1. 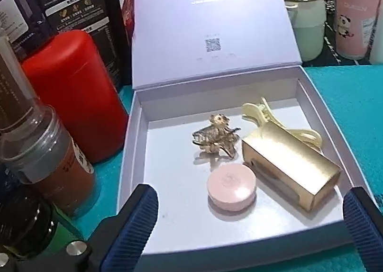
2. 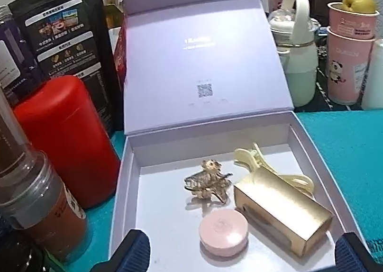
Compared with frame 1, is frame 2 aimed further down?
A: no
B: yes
A
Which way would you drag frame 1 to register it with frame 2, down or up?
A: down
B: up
A
